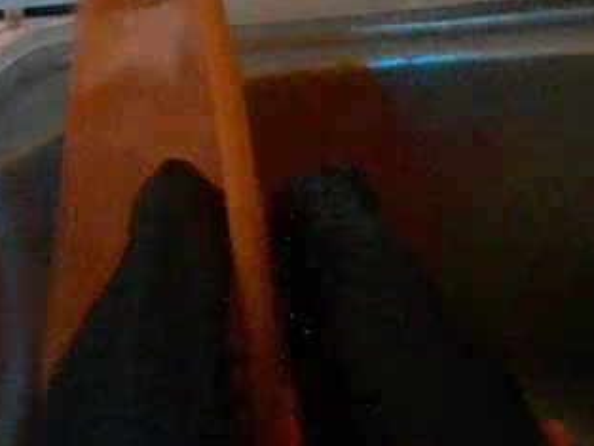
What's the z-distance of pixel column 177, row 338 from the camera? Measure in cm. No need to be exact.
6 centimetres
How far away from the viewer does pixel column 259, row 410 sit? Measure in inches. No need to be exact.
3 inches
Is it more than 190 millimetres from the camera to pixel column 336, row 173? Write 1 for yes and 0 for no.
0
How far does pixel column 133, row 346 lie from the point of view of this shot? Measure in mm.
62 millimetres
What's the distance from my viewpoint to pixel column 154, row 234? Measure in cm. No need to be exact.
7 centimetres
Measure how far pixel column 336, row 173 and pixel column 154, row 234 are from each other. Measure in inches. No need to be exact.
1 inch
